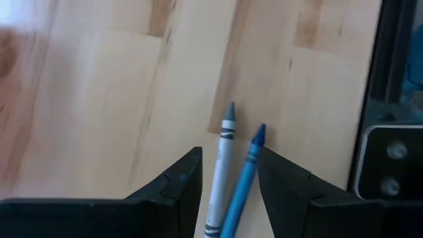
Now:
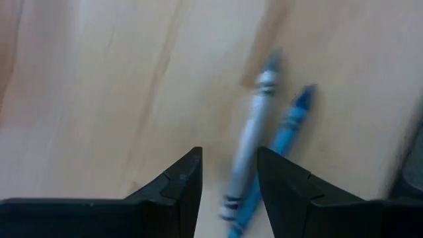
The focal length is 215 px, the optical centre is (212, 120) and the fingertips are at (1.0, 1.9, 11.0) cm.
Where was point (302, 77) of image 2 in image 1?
[256, 120]
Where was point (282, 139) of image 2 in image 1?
[246, 173]
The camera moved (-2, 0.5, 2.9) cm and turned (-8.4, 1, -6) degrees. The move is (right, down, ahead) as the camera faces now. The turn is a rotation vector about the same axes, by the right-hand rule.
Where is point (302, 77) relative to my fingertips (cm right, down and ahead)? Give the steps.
Match in image 1: (256, 120)
Lens distortion: small
With the camera's turn undone = (256, 120) rotated by (8.4, -1, 6) degrees = (254, 93)
Shift in x = 254 - 302 = -48 px
Pixels from centre = 254 - 212 = 42 px
Depth = (focal length * move right - pixels from centre * move ahead) / shift = (215 * (-2) - 42 * 2.9) / (-48) = (-430 - 121.8) / (-48) = -551.8 / (-48) = 11.5 cm
Right of the camera = (x - centre x) * depth / focal length = (302 - 212) * 11.5 / 215 = 4.8 cm
Down from the camera = (y - centre y) * depth / focal length = (77 - 120) * 11.5 / 215 = -2.3 cm
From the fingertips = (right, down, depth) - fingertips = (4.8, -2.3, 11.5) - (1.0, 1.9, 11.0) = (3.8, -4.2, 0.5) cm
If I closed now, would that point be between the fingertips? no
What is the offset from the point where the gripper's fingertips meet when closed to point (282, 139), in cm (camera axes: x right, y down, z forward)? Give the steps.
Match in image 1: (246, 173)
Lens distortion: small
With the camera's turn undone = (246, 173) rotated by (8.4, -1, 6) degrees = (237, 143)
Shift in x = 237 - 282 = -45 px
Pixels from centre = 237 - 212 = 25 px
Depth = (focal length * move right - pixels from centre * move ahead) / shift = (215 * (-2) - 25 * 2.9) / (-45) = (-430 - 72.5) / (-45) = -502.5 / (-45) = 11.2 cm
Right of the camera = (x - centre x) * depth / focal length = (282 - 212) * 11.2 / 215 = 3.6 cm
Down from the camera = (y - centre y) * depth / focal length = (139 - 120) * 11.2 / 215 = 1.0 cm
From the fingertips = (right, down, depth) - fingertips = (3.6, 1.0, 11.2) - (1.0, 1.9, 11.0) = (2.6, -0.9, 0.2) cm
If I closed now, would that point be between the fingertips? maybe
